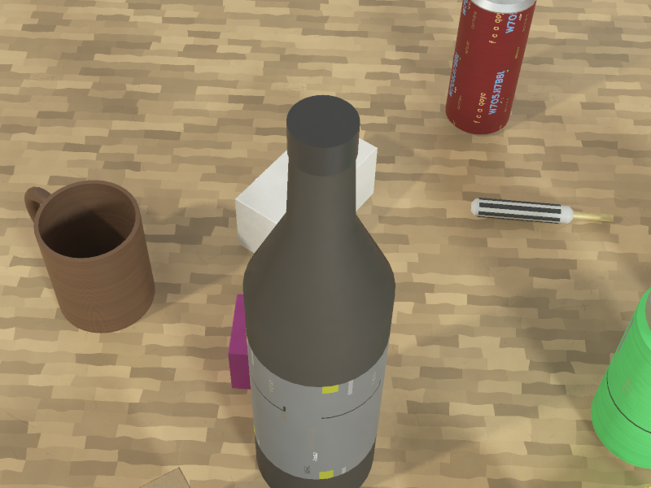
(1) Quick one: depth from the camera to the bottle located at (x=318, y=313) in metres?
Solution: 0.464 meters.
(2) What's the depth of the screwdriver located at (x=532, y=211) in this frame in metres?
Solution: 0.754 meters.
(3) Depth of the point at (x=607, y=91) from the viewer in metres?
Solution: 0.853 meters.
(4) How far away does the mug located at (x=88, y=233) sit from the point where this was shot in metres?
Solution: 0.707 meters.
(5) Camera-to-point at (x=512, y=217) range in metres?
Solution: 0.756 meters.
